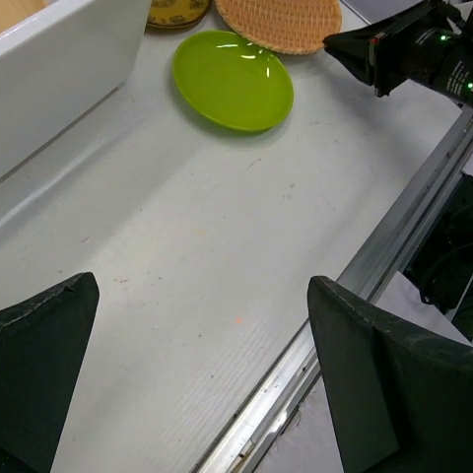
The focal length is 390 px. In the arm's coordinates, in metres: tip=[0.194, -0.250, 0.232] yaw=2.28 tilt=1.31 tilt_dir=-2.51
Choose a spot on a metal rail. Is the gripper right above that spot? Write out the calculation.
Metal rail: pixel (370, 266)
Where the gripper would land: (138, 355)
Offset right in the image ≈ 0.252 m
Offset up in the image ≈ 0.106 m
Image right, in the arm's axes = (cos(yaw), sin(yaw)) = (cos(2.28), sin(2.28)) = (-0.651, 0.759)
Image up, in the arm's axes = (-sin(yaw), cos(yaw)) = (-0.759, -0.651)
Move = offset right * image right + offset up * image up = 0.252 * (-0.651, 0.759) + 0.106 * (-0.759, -0.651) = (-0.245, 0.122) m
Goal = tip + move = (0.194, -0.250) + (-0.245, 0.122) = (-0.051, -0.128) m
Length of the move = sqrt((-0.245)^2 + 0.122^2) = 0.274 m
Lined up (within 0.02 m)? 0.274 >= 0.02, so no
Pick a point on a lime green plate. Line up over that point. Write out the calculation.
Lime green plate: pixel (235, 80)
Where the gripper would land: (138, 355)
Offset right in the image ≈ 0.088 m
Offset up in the image ≈ 0.327 m
Image right, in the arm's axes = (cos(yaw), sin(yaw)) = (cos(2.28), sin(2.28)) = (-0.651, 0.759)
Image up, in the arm's axes = (-sin(yaw), cos(yaw)) = (-0.759, -0.651)
Move = offset right * image right + offset up * image up = 0.088 * (-0.651, 0.759) + 0.327 * (-0.759, -0.651) = (-0.305, -0.146) m
Goal = tip + move = (0.194, -0.250) + (-0.305, -0.146) = (-0.111, -0.396) m
Length of the move = sqrt((-0.305)^2 + (-0.146)^2) = 0.338 m
Lined up before the move (within 0.02 m)? 0.338 >= 0.02, so no
